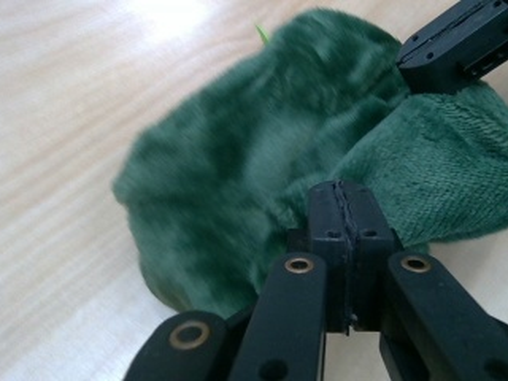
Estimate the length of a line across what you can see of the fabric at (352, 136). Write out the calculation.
Actual size ≈ 14.5 cm
Edge pixels: (128, 208), (494, 92)
Size in the image = √((494 - 128)² + (208 - 92)²) = 384 px
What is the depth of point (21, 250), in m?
0.157
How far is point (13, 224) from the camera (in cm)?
16.1
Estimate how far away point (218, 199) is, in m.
0.132
